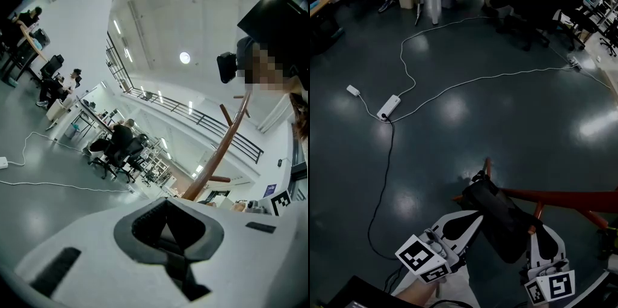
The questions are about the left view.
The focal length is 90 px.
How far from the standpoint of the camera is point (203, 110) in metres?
3.70

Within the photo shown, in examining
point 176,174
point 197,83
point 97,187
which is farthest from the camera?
point 176,174

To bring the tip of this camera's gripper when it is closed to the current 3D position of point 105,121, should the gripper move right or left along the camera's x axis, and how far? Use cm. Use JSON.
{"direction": "left", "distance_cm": 130.3}

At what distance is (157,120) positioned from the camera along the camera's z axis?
160.40 inches

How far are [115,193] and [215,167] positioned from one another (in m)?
1.77

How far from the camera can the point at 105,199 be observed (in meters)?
1.25

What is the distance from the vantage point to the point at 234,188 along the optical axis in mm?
2934

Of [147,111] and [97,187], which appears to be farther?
[147,111]

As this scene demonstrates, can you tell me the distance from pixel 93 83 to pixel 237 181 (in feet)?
24.47

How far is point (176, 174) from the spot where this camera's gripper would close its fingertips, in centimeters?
647.0

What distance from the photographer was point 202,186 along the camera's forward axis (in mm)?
221

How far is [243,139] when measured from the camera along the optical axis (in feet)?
8.29

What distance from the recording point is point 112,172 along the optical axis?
2033 millimetres

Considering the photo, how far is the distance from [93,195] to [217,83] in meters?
6.01

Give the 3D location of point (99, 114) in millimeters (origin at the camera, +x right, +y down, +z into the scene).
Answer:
(-1243, -877, 1842)

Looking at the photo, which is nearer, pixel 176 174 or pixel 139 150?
pixel 139 150

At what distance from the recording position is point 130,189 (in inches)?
86.44

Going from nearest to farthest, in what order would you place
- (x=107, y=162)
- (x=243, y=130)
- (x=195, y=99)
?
(x=107, y=162), (x=243, y=130), (x=195, y=99)

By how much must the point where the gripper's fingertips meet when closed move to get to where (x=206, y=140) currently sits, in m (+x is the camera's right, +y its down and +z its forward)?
(1.733, -0.519, 2.650)

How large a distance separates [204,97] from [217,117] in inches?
68.10

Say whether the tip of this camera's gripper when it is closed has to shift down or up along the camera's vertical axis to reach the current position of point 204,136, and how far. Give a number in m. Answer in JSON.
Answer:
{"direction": "up", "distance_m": 0.653}

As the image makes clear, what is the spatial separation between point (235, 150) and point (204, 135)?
1164 mm

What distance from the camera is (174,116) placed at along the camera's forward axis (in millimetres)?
3435

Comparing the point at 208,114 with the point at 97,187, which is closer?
the point at 97,187

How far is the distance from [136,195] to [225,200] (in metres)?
2.79

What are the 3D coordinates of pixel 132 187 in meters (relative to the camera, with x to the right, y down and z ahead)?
(-0.584, 0.885, 2.296)

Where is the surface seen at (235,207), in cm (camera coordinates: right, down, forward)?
(173.1, 120.7, 135.4)
